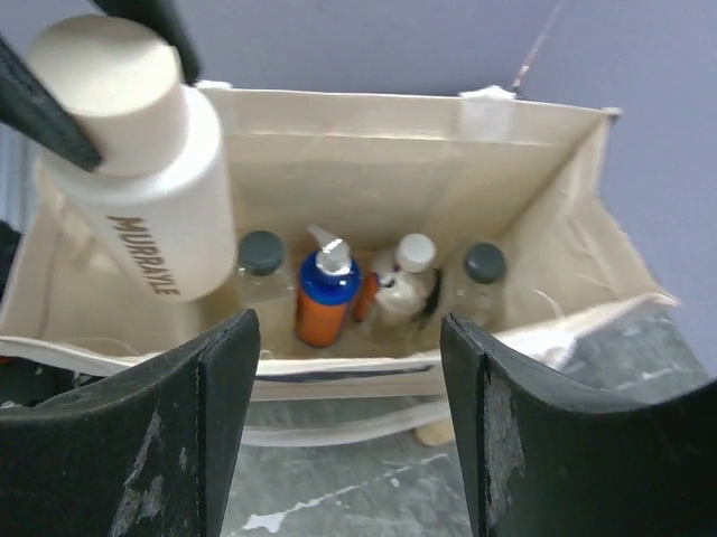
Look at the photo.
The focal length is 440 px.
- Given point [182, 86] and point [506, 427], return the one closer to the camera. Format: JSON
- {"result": "point [506, 427]"}
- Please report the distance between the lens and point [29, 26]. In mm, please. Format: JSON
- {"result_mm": 481}
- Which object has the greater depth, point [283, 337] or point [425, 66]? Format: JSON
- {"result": "point [425, 66]"}
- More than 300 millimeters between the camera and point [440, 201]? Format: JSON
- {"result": true}
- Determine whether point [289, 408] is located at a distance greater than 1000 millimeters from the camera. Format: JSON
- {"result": false}
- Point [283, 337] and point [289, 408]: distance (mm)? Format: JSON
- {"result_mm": 85}
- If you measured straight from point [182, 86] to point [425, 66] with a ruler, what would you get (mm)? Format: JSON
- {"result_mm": 623}
